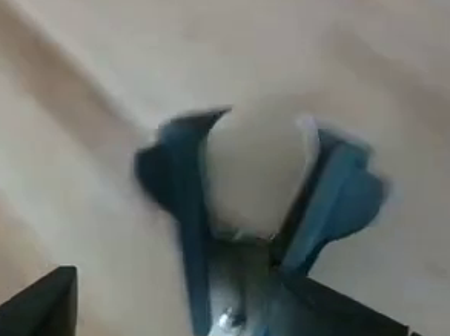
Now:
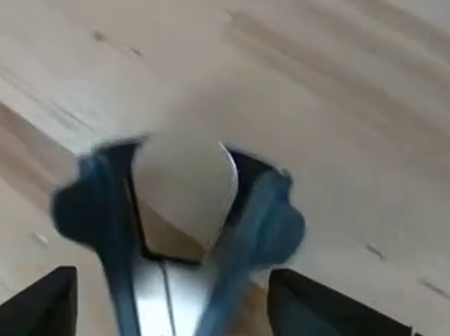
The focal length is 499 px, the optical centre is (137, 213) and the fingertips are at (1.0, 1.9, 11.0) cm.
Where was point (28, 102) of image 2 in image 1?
[117, 82]
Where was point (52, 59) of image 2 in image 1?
[146, 45]
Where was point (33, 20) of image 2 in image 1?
[132, 9]
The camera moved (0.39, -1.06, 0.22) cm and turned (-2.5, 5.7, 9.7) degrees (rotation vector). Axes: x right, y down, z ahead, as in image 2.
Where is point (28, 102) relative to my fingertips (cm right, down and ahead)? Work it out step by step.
Same point in image 1: (117, 82)
Lens distortion: small
With the camera's turn undone = (117, 82) rotated by (2.5, -5.7, -9.7) degrees = (42, 67)
Shift in y = 67 - 102 = -35 px
Pixels from centre = 67 - 213 = -146 px
Depth = (focal length * move down - pixels from centre * move ahead) / shift = (499 * (-1.06) - (-146) * 0.22) / (-35) = (-528.94 - (-32.12)) / (-35) = -496.82 / (-35) = 14.2 cm
Right of the camera = (x - centre x) * depth / focal length = (28 - 137) * 14.2 / 499 = -3.1 cm
Down from the camera = (y - centre y) * depth / focal length = (102 - 213) * 14.2 / 499 = -3.2 cm
Offset = (right, down, depth) - fingertips = (-3.1, -3.2, 14.2) - (1.0, 1.9, 11.0) = (-4.1, -5.1, 3.2) cm
Between the fingers? no
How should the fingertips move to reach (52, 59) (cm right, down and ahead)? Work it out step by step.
Same point in image 1: (146, 45)
Lens distortion: small
With the camera's turn undone = (146, 45) rotated by (2.5, -5.7, -9.7) degrees = (65, 25)
Shift in y = 25 - 59 = -34 px
Pixels from centre = 25 - 213 = -188 px
Depth = (focal length * move down - pixels from centre * move ahead) / shift = (499 * (-1.06) - (-188) * 0.22) / (-34) = (-528.94 - (-41.36)) / (-34) = -487.58 / (-34) = 14.3 cm
Right of the camera = (x - centre x) * depth / focal length = (52 - 137) * 14.3 / 499 = -2.4 cm
Down from the camera = (y - centre y) * depth / focal length = (59 - 213) * 14.3 / 499 = -4.4 cm
Offset = (right, down, depth) - fingertips = (-2.4, -4.4, 14.3) - (1.0, 1.9, 11.0) = (-3.4, -6.3, 3.3) cm
Between the fingers? no
